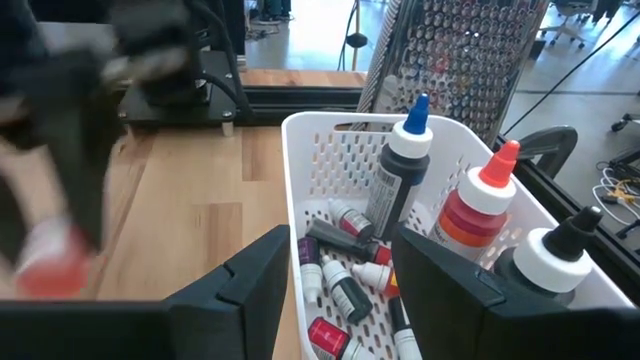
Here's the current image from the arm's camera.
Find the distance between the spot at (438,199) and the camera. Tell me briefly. The spot at (438,199) appears at a camera distance of 288 mm.
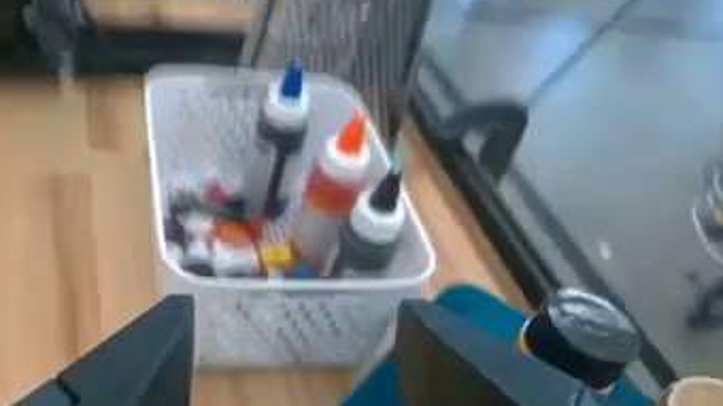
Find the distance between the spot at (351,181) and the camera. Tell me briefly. The spot at (351,181) appears at a camera distance of 413 mm.
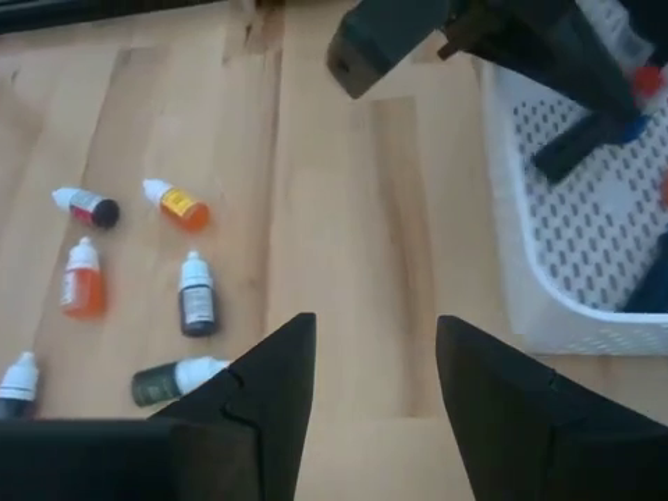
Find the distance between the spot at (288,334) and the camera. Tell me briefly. The spot at (288,334) appears at a camera distance of 91 mm.
